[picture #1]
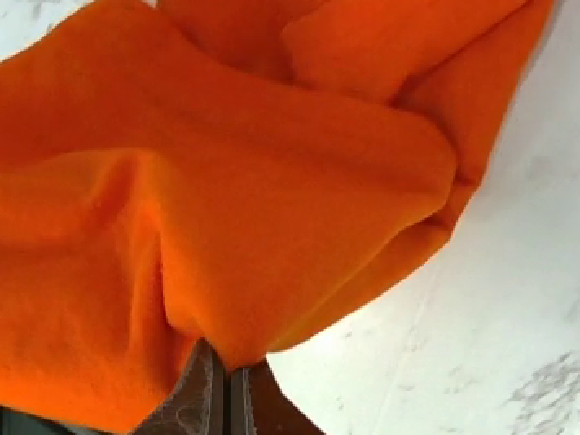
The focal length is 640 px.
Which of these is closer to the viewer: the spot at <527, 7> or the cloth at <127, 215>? Should be the cloth at <127, 215>.
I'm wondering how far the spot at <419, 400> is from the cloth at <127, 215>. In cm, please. Close to 18.1 cm.
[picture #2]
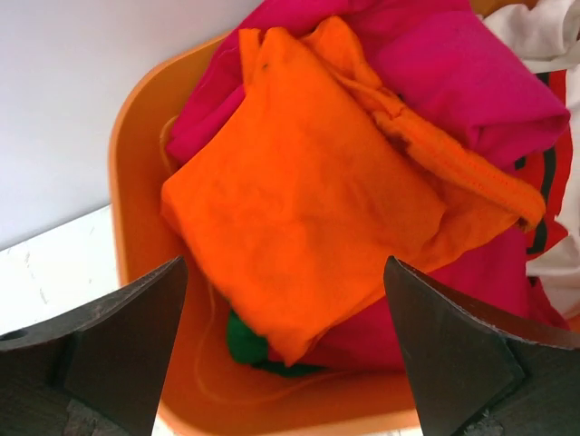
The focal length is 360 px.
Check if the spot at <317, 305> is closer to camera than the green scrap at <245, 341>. Yes.
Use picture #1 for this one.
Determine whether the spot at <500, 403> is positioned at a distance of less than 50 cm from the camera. Yes.
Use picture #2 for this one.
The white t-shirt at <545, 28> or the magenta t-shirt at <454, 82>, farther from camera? The white t-shirt lies farther out.
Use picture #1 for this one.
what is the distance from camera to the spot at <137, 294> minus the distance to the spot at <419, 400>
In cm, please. Approximately -13.3 cm.
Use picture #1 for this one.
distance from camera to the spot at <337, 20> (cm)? About 25.9 cm from the camera.
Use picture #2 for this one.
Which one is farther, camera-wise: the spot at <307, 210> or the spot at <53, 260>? The spot at <53, 260>, by depth.
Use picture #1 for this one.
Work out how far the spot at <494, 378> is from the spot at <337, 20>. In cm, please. Roughly 16.1 cm in a straight line.
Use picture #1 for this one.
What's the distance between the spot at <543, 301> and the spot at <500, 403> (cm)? About 4.8 cm apart.
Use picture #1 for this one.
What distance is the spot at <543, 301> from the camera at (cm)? Depth: 25.9 cm.
